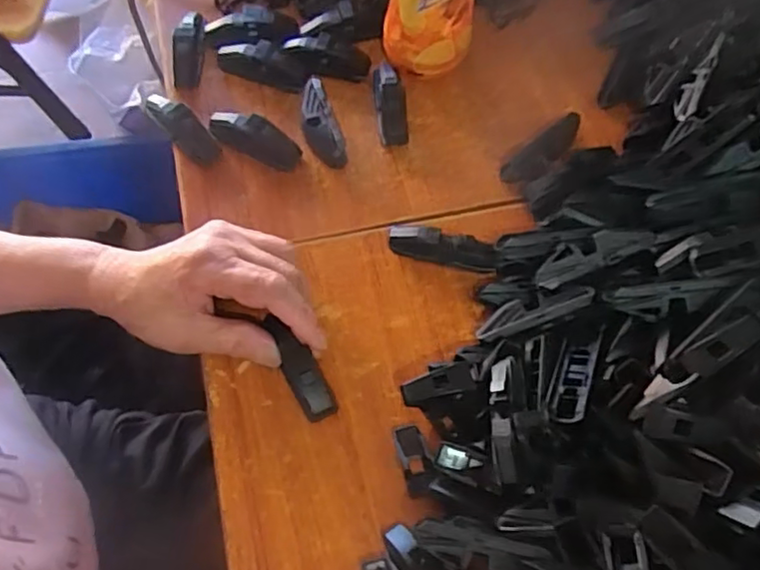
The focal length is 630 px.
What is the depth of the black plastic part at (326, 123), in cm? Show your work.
Edges: (306, 82), (342, 168)
Actual span ≈ 6.8 cm
Span in the image = √((342 − 306)² + (168 − 82)²) = 93 px
Distance from the camera = focal length × actual span / span in the image = 630 × 6.8 / 93 = 46.1 cm
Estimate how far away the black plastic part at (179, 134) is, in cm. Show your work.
Edges: (152, 94), (212, 163)
Actual span ≈ 6.7 cm
Span in the image = √((212 − 152)² + (163 − 94)²) = 91 px
Distance from the camera = focal length × actual span / span in the image = 630 × 6.7 / 91 = 46.4 cm
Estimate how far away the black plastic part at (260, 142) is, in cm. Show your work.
Edges: (210, 116), (301, 159)
Actual span ≈ 7.3 cm
Span in the image = √((301 − 210)² + (159 − 116)²) = 101 px
Distance from the camera = focal length × actual span / span in the image = 630 × 7.3 / 101 = 45.5 cm
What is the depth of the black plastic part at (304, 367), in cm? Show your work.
Edges: (269, 314), (322, 420)
Actual span ≈ 7.2 cm
Span in the image = √((322 − 269)² + (420 − 314)²) = 119 px
Distance from the camera = focal length × actual span / span in the image = 630 × 7.2 / 119 = 38.1 cm
